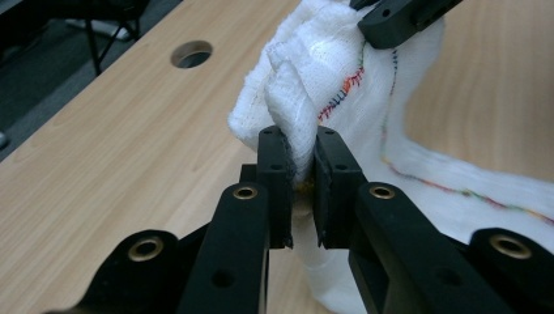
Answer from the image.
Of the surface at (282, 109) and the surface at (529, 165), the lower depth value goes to the surface at (282, 109).
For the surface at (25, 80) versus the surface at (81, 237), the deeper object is the surface at (25, 80).
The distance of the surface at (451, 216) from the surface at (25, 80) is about 198.0 cm.
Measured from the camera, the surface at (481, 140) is 21.8 cm away.
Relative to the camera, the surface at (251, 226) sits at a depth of 6.2 cm.
